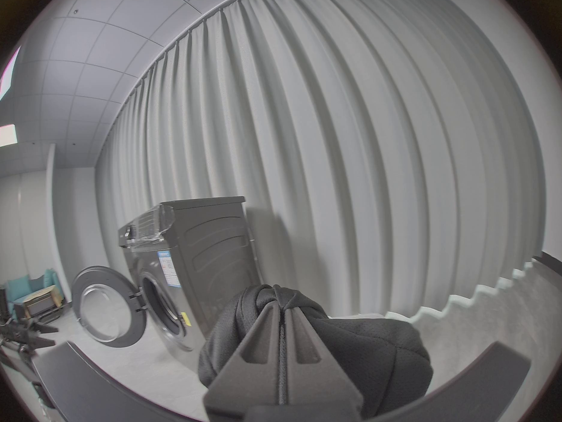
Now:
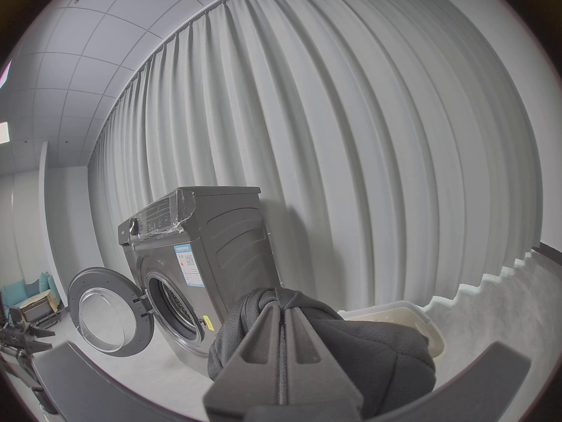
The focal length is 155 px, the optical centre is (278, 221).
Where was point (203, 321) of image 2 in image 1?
[182, 318]
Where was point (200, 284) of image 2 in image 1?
[178, 285]
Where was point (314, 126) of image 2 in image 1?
[299, 136]
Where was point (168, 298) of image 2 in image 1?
[159, 296]
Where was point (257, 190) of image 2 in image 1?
[242, 199]
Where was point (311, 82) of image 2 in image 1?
[298, 92]
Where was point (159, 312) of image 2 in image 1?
[152, 308]
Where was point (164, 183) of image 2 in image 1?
[163, 188]
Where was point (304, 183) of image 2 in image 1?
[288, 192]
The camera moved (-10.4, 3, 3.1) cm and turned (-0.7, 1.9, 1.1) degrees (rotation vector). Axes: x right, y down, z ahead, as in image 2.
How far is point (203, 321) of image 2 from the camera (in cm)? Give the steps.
Match in image 1: (182, 318)
Lens distortion: too large to triangulate
Depth ≈ 38.0 cm
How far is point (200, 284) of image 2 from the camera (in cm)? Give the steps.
Match in image 1: (178, 285)
Lens distortion: too large to triangulate
Depth ≈ 33.4 cm
